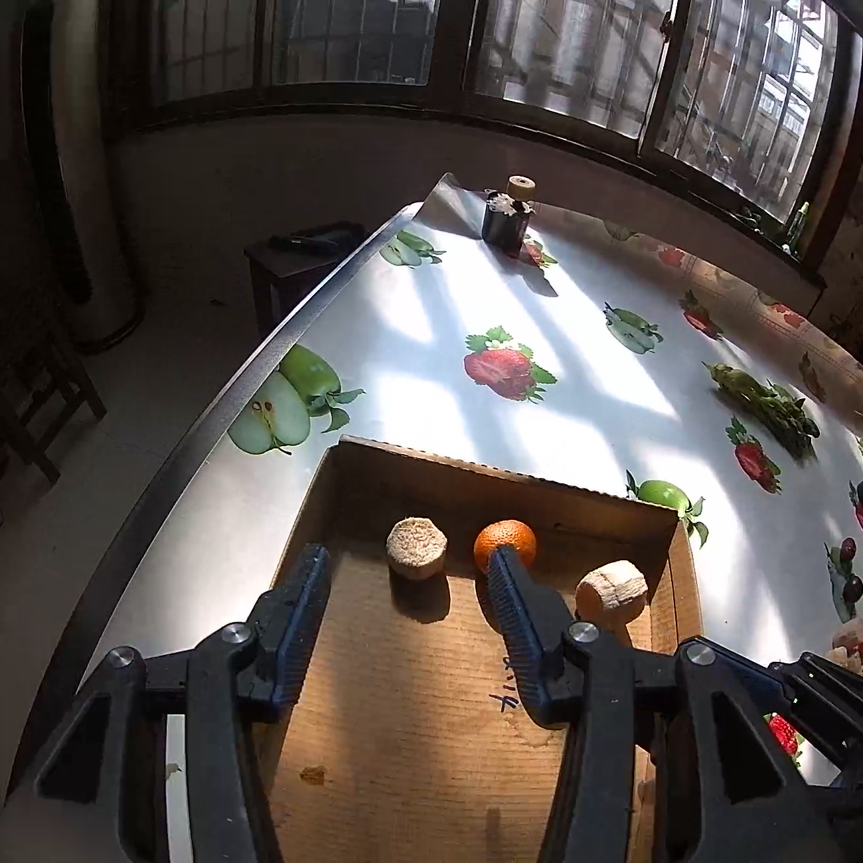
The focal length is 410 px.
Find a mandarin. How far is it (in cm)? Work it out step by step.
Position in the image: (510, 532)
Edge pixels: (474, 549), (536, 541)
Span in pixels = sqrt((536 - 474)^2 + (549 - 541)^2) = 63 px
Real span: about 3.1 cm
Distance = focal length * real span / span in pixels = 410 * 3.1 / 63 = 20.2 cm
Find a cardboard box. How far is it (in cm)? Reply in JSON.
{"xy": [403, 753], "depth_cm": 14.3}
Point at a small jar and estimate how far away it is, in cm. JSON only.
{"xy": [506, 220], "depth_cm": 43.8}
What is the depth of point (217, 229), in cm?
126.2
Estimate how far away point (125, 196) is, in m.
1.156
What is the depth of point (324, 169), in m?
1.041
